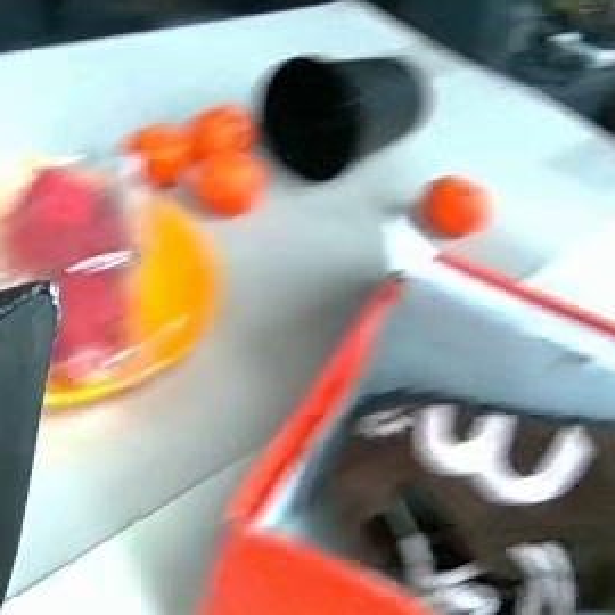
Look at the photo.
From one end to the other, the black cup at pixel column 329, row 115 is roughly 0.110m.
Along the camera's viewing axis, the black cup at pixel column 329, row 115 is 0.614m out.
